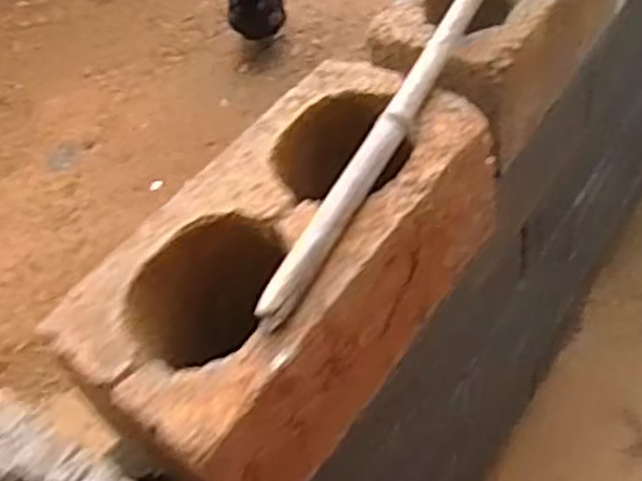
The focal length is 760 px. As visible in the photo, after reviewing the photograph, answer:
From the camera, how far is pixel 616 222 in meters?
1.557

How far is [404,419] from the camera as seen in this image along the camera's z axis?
0.858m

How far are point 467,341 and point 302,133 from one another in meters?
0.408

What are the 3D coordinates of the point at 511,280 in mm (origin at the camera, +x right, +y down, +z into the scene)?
(267, 55, 1062)

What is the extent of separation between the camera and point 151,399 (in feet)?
1.762

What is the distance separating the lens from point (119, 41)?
9.056 ft

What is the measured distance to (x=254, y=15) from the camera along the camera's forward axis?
2.410 meters

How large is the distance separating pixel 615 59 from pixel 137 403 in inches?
32.05

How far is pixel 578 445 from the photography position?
56.10 inches

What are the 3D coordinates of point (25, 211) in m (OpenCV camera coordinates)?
(-0.866, -0.094, 2.341)

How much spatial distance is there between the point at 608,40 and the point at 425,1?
321 millimetres

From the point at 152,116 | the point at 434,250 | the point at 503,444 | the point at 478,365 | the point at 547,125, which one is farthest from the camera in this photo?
the point at 152,116

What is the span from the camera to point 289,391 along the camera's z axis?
55.7 cm

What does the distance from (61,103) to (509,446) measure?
6.262 ft

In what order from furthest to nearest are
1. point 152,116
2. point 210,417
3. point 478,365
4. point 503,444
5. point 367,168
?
point 152,116, point 503,444, point 478,365, point 367,168, point 210,417

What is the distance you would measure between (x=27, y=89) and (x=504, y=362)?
6.932 ft

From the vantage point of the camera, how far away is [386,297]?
2.075ft

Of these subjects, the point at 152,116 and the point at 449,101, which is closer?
the point at 449,101

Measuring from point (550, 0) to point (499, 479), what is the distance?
3.146 ft

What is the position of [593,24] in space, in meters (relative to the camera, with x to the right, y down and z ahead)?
(0.328, -0.260, 0.877)

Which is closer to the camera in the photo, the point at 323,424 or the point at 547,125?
the point at 323,424

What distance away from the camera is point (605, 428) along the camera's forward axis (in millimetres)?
1436
